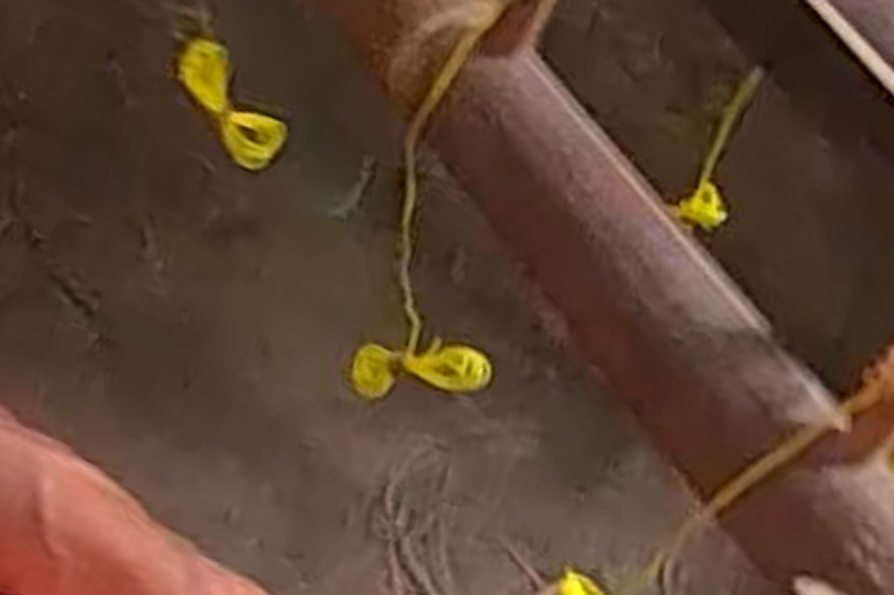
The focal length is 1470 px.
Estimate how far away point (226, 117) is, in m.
0.759
